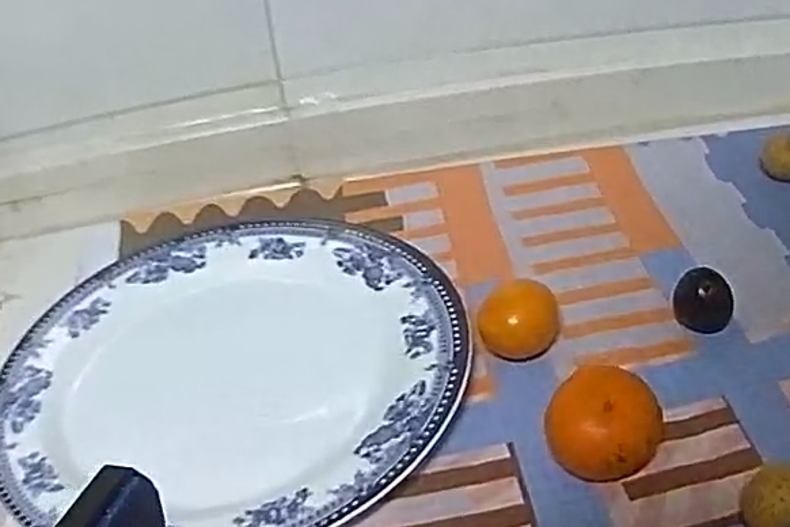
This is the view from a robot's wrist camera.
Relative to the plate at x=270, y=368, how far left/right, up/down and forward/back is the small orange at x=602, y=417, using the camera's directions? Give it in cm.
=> 13.3 centimeters right, 0.5 centimeters down, 7.0 centimeters back
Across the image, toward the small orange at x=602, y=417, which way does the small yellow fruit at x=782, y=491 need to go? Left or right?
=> left
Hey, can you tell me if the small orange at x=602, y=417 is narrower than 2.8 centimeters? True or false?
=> false
